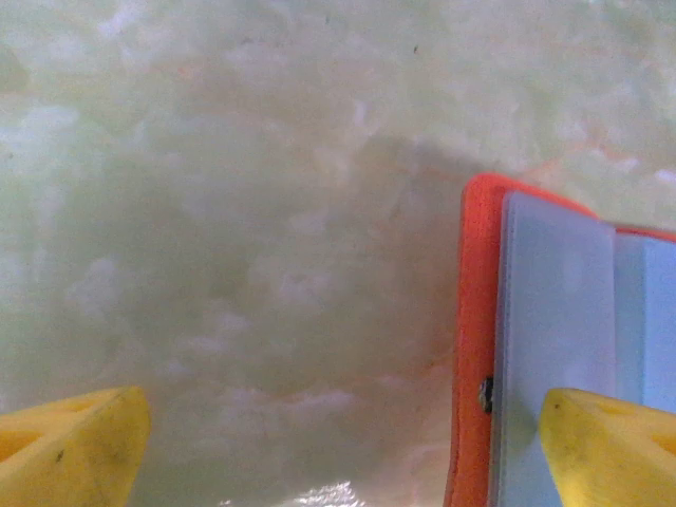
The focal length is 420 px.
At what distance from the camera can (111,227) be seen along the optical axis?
0.331 feet

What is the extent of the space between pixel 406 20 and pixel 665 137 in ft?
0.36

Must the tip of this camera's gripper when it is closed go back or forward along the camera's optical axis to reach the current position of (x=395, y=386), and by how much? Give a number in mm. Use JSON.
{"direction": "forward", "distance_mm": 23}

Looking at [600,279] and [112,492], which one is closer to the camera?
[112,492]

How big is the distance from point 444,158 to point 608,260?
57mm

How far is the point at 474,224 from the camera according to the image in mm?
100

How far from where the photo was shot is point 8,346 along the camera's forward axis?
0.306 ft

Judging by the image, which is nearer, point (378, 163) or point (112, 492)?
point (112, 492)

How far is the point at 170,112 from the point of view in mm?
107

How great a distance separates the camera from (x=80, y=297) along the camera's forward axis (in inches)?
3.86

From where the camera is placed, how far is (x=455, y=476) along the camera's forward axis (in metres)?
0.09

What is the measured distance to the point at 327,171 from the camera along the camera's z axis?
4.62 inches

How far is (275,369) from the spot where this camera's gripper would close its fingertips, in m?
0.02

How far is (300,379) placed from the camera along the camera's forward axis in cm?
11.1

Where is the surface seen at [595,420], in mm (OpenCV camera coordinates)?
(47, 31, 75)

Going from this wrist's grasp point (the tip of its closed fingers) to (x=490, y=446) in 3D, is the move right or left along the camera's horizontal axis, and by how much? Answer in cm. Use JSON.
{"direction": "right", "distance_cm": 3.3}

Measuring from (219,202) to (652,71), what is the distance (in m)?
0.17

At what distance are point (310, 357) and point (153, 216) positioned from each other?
0.06 meters

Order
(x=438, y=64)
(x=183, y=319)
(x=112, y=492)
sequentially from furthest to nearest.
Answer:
(x=438, y=64), (x=183, y=319), (x=112, y=492)

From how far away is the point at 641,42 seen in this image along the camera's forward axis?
156mm

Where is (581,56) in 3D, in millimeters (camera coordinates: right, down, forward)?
(87, -70, 147)

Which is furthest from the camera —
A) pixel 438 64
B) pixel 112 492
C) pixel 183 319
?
pixel 438 64

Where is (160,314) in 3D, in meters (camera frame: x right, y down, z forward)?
(-0.044, 0.015, 0.103)

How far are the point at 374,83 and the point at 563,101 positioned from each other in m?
0.07

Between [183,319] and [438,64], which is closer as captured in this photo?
[183,319]

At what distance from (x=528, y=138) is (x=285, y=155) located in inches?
3.25

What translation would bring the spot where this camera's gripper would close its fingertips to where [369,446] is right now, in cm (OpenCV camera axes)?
(0.8, 2.4, 2.0)
